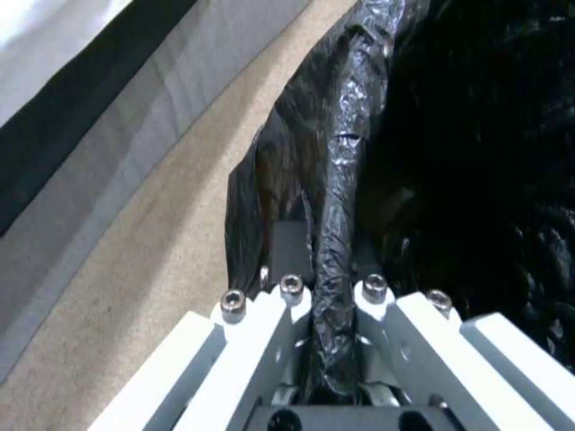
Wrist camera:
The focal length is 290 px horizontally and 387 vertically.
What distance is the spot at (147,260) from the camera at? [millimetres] ~491mm
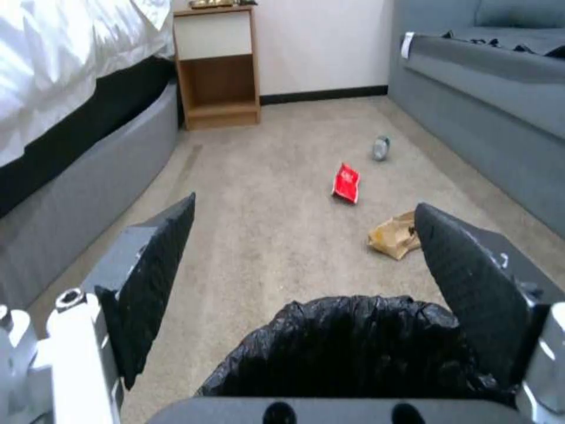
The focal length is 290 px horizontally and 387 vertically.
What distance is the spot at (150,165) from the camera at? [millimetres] ~1076mm
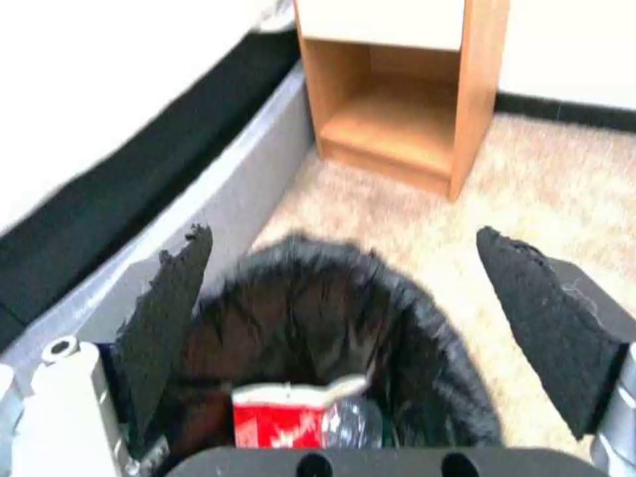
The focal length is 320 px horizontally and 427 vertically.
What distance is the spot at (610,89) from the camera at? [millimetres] ~740mm
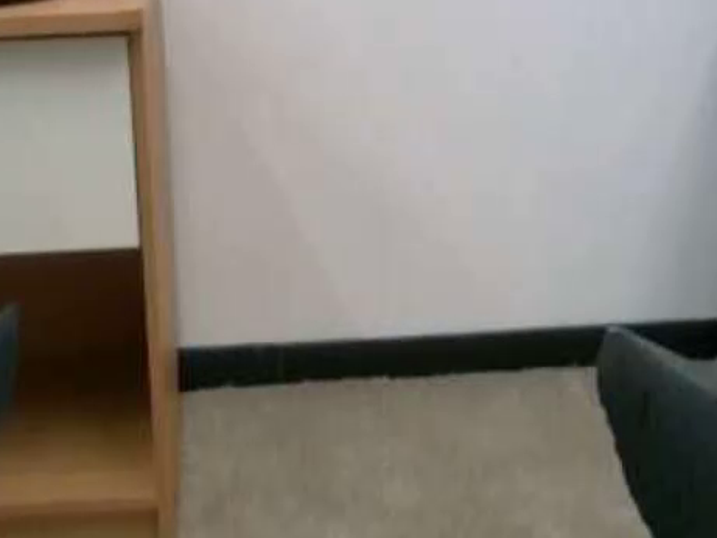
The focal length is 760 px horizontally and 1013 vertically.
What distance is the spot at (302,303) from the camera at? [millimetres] ~1095mm
